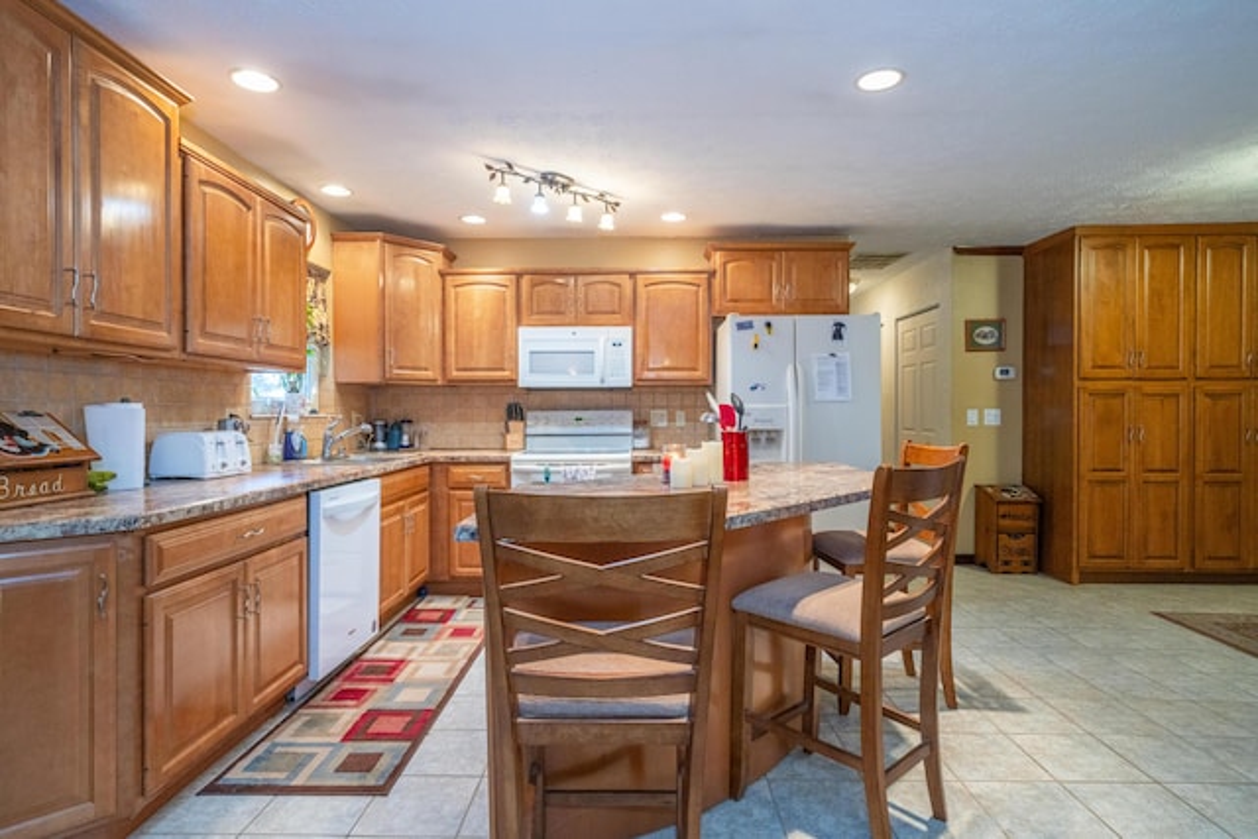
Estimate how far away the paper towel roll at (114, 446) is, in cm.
213.7
